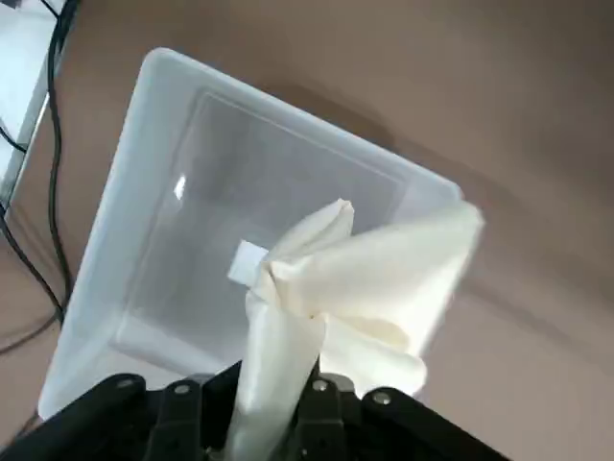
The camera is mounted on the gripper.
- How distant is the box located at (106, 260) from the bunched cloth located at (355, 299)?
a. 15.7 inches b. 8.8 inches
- b
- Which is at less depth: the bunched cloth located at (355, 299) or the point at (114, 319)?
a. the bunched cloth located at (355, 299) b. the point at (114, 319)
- a
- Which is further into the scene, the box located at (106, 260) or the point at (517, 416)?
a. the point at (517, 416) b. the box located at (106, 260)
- a
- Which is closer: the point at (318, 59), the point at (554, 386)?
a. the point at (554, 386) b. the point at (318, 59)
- b
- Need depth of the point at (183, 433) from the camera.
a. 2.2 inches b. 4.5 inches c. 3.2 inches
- c
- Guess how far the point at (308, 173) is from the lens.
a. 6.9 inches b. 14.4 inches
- b
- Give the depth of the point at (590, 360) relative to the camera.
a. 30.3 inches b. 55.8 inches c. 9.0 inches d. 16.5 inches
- d
